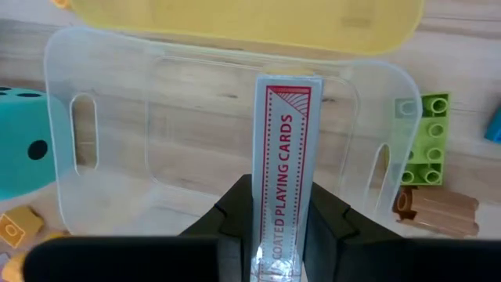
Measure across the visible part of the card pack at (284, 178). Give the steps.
Physical size ≈ 1.8 cm
Opposite edges: (252, 176), (312, 181)
Size in the image = √((312 − 252)² + (181 − 176)²) = 60 px
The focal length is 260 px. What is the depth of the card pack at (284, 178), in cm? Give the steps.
Distance from the camera = focal length × physical size ÷ size in the image = 260 × 1.8 ÷ 60 = 7.8 cm
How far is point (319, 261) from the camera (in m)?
0.073
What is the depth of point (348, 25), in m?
0.177
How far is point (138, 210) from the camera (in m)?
0.258
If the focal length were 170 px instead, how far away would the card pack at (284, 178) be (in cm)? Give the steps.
Distance from the camera = focal length × physical size ÷ size in the image = 170 × 1.8 ÷ 60 = 5.1 cm
